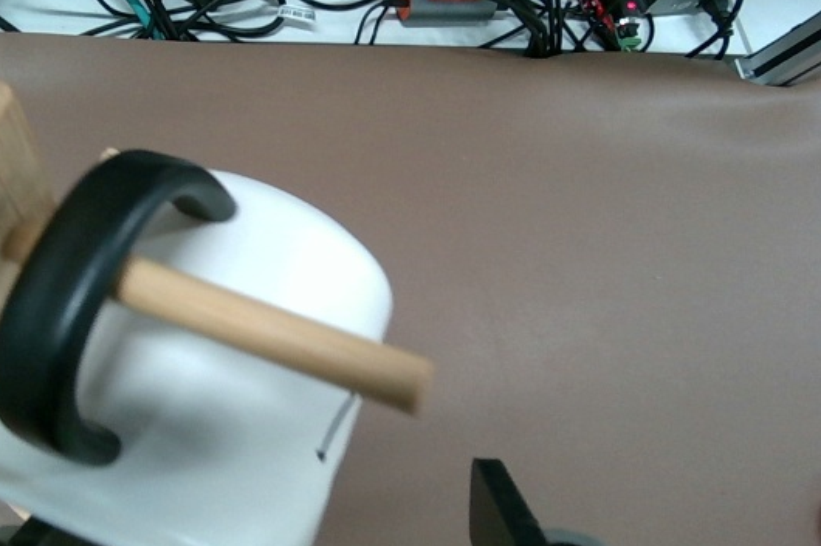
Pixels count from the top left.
To center the cup at x=188, y=398 on the gripper's axis, what sideways and vertical motion is required?
Answer:
left by 18 mm / up by 40 mm
